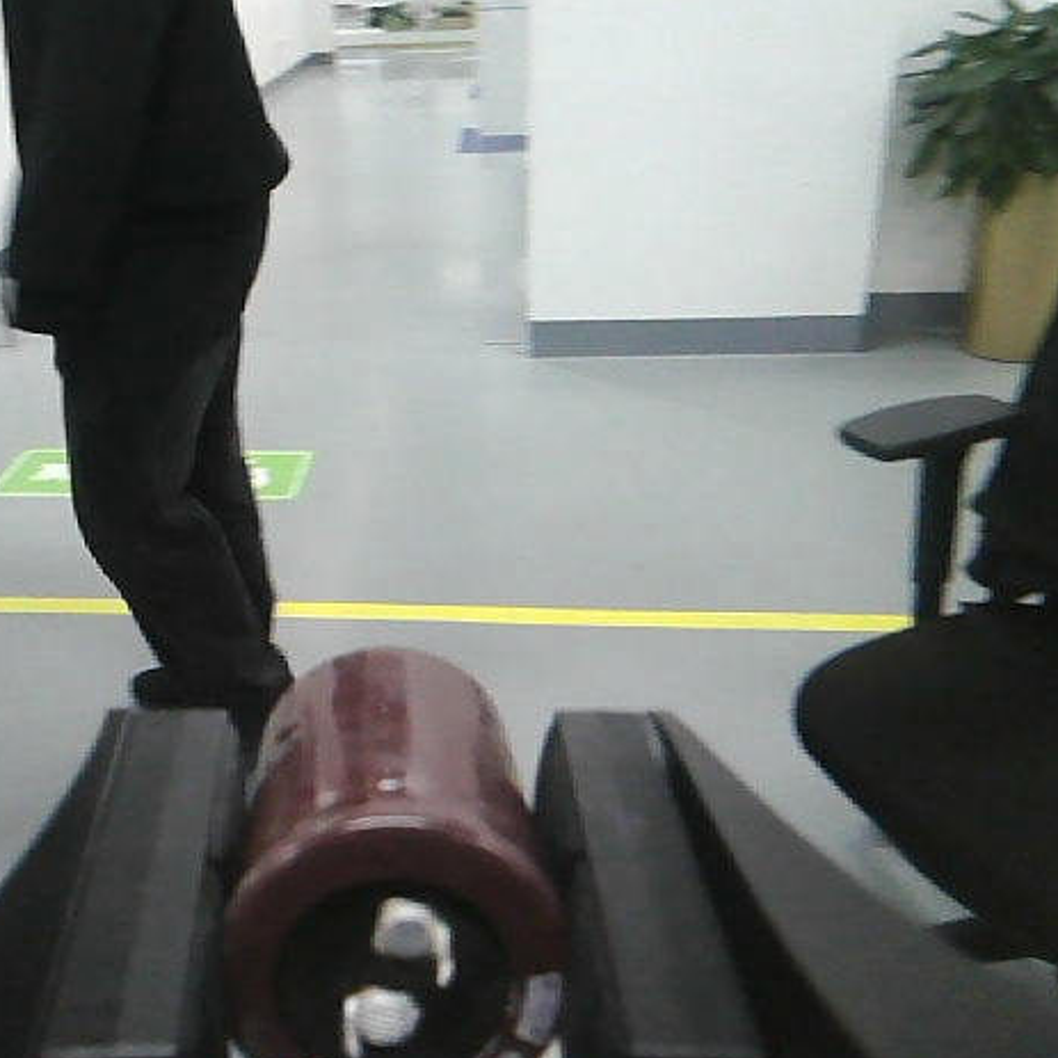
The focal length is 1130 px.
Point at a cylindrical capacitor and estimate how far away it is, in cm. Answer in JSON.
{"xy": [396, 910], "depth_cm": 9.6}
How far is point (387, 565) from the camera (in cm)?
229.0
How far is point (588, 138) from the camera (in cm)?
286.0
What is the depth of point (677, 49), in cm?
271.7
